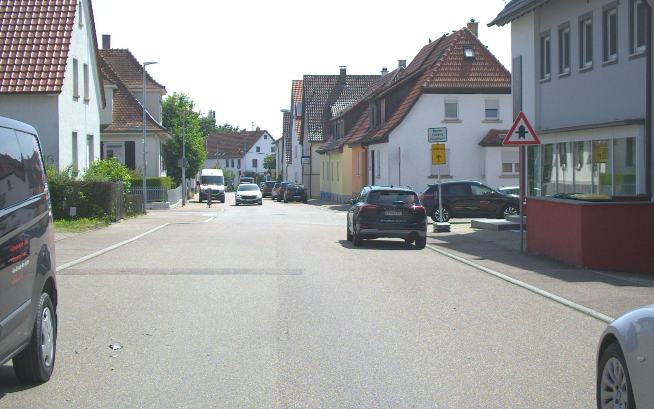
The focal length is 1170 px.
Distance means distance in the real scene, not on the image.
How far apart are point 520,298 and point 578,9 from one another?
16.9 metres

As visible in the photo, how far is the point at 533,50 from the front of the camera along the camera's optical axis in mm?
35825

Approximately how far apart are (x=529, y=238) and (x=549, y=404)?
22737mm

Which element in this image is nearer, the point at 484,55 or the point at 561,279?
the point at 561,279

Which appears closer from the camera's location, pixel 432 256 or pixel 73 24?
pixel 432 256

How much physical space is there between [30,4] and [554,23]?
19.2 m

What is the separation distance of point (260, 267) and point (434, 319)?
8.18 m

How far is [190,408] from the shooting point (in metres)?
8.01

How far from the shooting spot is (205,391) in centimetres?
862

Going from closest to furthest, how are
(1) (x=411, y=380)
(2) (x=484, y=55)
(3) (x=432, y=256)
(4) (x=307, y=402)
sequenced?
(4) (x=307, y=402) < (1) (x=411, y=380) < (3) (x=432, y=256) < (2) (x=484, y=55)

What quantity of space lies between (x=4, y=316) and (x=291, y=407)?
205 cm

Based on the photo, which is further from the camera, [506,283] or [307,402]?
[506,283]

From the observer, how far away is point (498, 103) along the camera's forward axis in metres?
60.0

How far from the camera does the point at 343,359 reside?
10253 mm

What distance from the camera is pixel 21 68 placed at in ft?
131

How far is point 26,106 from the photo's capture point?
39.5m

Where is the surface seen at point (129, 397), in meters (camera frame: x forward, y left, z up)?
(8.35, 1.39, -1.40)

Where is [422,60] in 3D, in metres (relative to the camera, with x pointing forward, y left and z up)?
(72.54, -6.08, 8.62)

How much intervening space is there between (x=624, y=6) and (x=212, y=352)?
20.0 m

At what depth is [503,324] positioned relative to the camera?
13201 mm

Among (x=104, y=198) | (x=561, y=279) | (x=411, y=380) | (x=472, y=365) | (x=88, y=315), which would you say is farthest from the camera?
(x=104, y=198)

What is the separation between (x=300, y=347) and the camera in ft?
36.0

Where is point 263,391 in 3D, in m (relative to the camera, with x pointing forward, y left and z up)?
(8.59, 0.45, -1.40)
